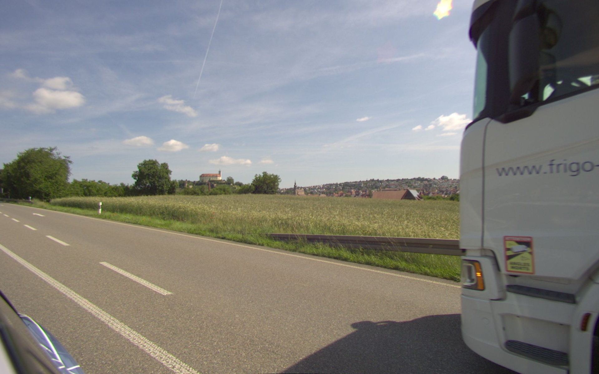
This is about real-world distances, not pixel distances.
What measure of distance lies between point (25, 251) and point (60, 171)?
218ft

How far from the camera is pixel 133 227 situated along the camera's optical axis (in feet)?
48.8

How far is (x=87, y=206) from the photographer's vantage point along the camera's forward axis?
101 ft

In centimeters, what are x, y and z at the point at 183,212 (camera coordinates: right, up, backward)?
(-650, -152, -1825)

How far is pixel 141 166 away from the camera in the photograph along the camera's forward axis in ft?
233

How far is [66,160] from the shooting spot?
75098mm

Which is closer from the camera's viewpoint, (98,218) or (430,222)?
(430,222)

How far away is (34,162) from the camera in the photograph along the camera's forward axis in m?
66.5

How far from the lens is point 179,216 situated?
19026 millimetres

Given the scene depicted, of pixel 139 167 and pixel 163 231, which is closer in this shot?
pixel 163 231

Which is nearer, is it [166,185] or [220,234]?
[220,234]

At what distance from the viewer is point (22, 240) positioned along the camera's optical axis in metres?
10.2

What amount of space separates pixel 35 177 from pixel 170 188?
2418 cm

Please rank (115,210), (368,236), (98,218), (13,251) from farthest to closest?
(115,210) > (98,218) > (368,236) > (13,251)

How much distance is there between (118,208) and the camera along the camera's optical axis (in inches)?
976

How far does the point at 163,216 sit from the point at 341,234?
39.3 ft

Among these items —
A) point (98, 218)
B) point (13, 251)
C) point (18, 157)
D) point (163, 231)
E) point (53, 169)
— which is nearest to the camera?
point (13, 251)

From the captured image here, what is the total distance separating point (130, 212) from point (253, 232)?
17022mm

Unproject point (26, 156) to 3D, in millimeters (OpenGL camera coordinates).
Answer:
(-57332, 6108, -66585)

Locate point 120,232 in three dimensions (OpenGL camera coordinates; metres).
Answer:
(-7.20, -1.85, -12.83)

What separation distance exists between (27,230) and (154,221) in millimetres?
5962

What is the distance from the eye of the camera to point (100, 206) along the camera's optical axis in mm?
27506

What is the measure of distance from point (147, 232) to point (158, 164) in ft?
208
